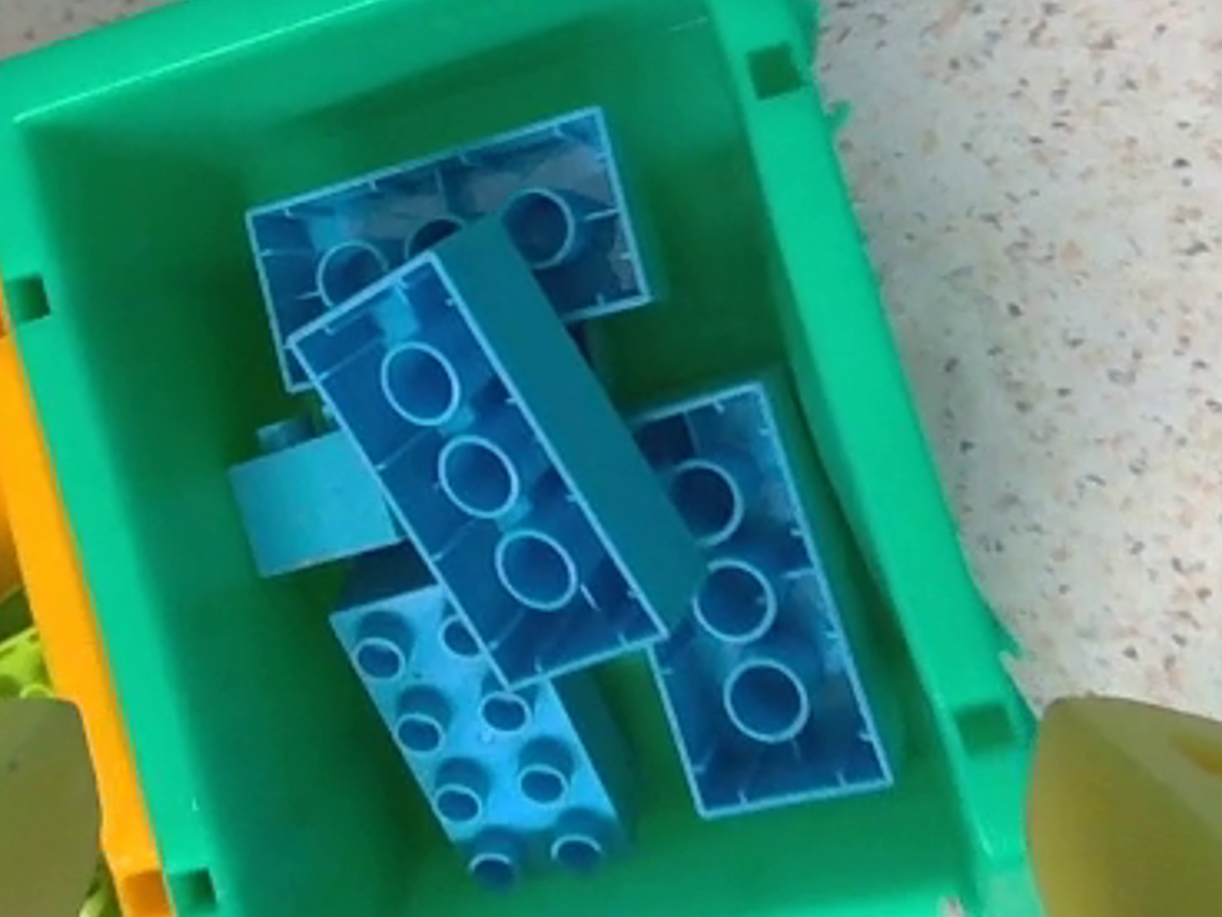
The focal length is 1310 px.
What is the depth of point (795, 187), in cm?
16.9
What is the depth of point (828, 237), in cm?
16.8
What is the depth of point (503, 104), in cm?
24.9
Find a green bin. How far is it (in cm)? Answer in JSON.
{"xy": [121, 370], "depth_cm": 19.5}
